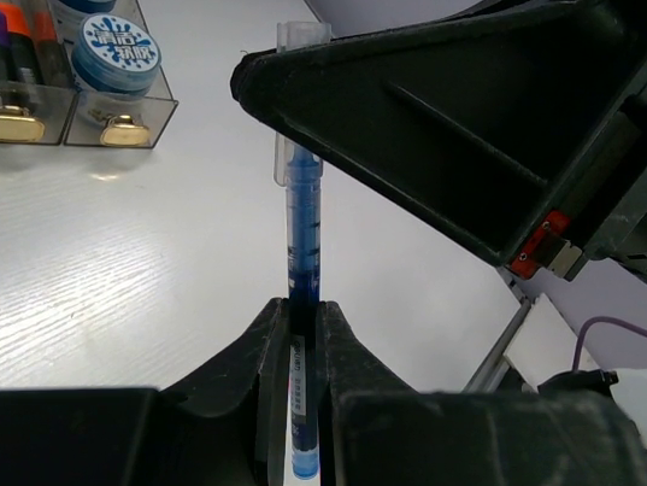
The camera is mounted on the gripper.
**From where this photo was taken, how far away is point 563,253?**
12.5 cm

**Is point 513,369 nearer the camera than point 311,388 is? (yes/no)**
no

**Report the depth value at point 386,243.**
58.0 cm

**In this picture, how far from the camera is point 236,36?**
60.2 cm

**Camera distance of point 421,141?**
12.3 cm

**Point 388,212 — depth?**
61.1 cm

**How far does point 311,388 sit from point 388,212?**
47.5 cm

